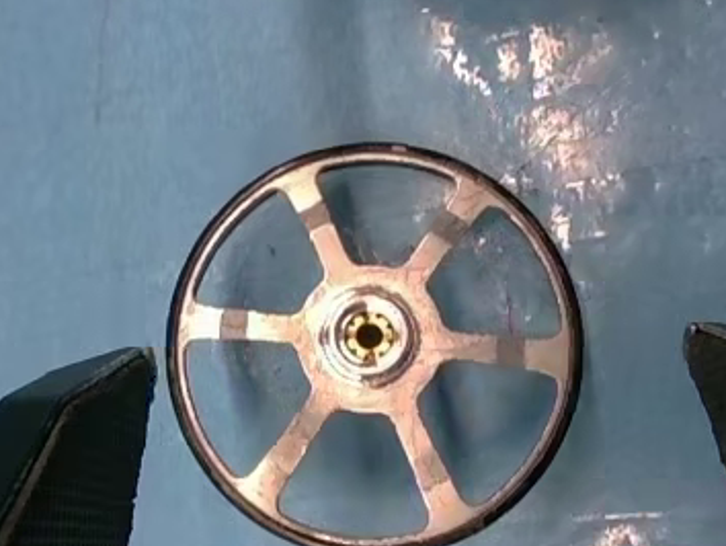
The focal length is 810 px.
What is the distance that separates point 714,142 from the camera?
16.2cm

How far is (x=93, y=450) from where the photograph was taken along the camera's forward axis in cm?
8.2

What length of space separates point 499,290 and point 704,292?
41 mm

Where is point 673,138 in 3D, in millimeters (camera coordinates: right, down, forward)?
(63, -27, 165)

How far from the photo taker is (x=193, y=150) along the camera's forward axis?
0.644ft

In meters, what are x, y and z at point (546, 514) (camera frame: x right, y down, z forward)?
(0.038, 0.051, 0.172)

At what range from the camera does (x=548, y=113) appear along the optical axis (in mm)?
171

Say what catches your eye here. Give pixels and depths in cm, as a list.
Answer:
- spoked rotor [378,347]: 15.2 cm

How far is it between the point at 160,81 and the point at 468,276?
90 mm

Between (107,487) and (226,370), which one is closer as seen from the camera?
(107,487)

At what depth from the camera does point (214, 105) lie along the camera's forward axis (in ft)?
0.64

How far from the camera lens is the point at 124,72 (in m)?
0.20

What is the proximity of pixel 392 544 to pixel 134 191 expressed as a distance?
10.7 cm

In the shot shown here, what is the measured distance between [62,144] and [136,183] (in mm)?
25

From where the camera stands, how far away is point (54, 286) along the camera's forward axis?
0.682 feet

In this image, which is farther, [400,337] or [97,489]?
[400,337]

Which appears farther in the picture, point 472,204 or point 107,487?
point 472,204

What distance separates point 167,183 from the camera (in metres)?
0.20
